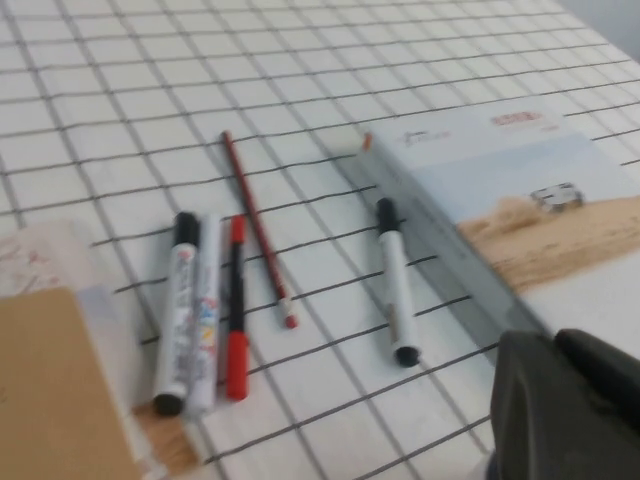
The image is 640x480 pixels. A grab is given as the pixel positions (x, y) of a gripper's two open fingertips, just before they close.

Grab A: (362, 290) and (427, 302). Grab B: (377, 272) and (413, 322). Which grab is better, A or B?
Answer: A

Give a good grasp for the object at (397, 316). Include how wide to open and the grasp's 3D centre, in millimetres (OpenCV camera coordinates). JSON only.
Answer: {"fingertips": [[367, 273], [417, 280]], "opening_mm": 36, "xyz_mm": [54, 20, 417]}

